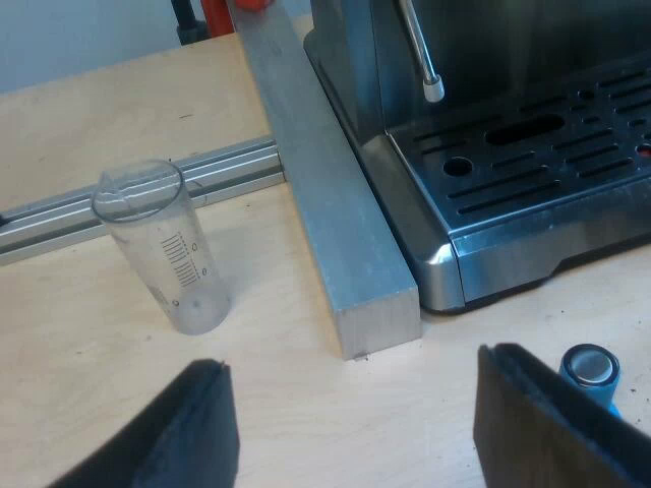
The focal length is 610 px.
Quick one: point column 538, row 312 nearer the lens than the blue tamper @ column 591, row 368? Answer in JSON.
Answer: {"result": false}
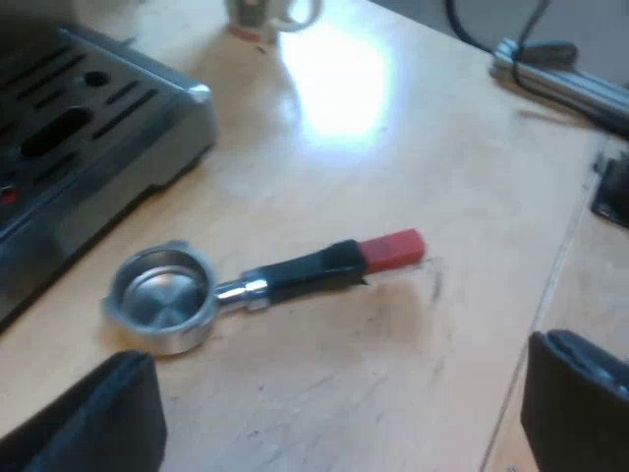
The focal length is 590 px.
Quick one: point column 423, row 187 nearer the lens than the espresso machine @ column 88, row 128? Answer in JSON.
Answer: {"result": false}
